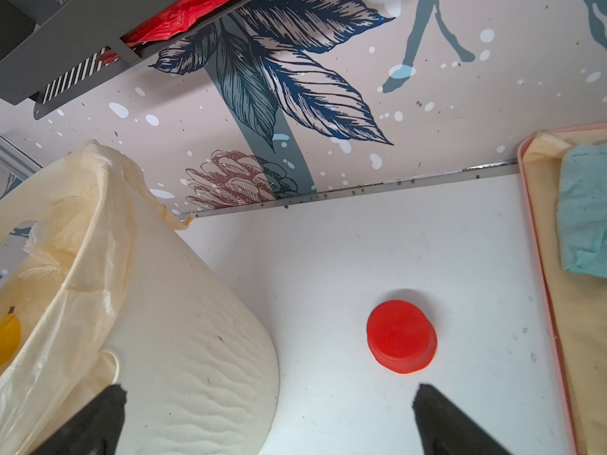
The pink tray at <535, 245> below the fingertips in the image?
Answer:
no
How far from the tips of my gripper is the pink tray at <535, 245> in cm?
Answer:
approx. 37.3 cm
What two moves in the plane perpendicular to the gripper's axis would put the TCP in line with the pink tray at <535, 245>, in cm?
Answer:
right 29.3 cm, down 6.8 cm
